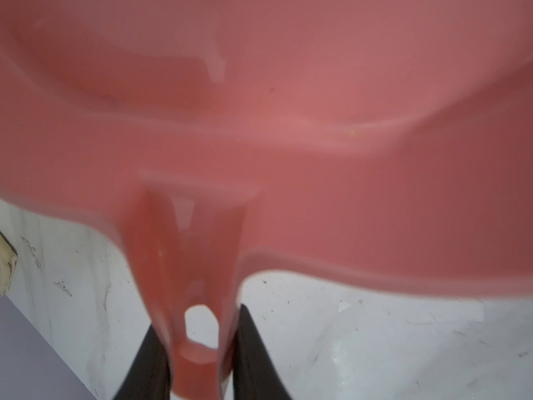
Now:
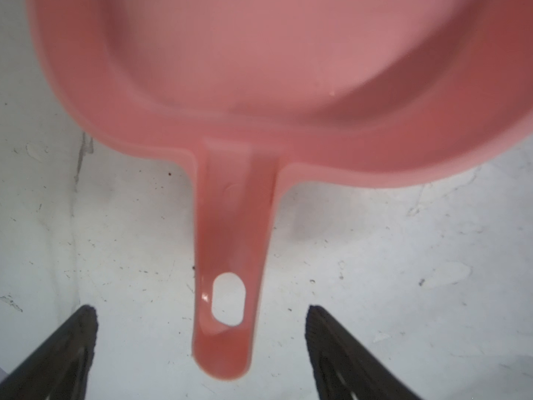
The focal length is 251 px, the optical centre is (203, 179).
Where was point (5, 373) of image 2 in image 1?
[60, 358]
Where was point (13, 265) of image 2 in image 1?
[65, 254]
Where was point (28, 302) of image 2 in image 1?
[75, 287]
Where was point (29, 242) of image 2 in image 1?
[75, 234]
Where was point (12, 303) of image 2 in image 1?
[64, 288]
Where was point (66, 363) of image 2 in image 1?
on the gripper
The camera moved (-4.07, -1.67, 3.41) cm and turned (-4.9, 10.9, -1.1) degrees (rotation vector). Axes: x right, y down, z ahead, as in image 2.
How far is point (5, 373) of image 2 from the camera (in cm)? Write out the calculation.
Same point in image 1: (60, 358)
Lens distortion: small, but non-square pixels can throw off triangulation
Depth by eye ≈ 34.2 cm
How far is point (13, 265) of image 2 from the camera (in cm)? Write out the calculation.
Same point in image 1: (65, 254)
Lens distortion: small, but non-square pixels can throw off triangulation
Depth by eye ≈ 20.5 cm
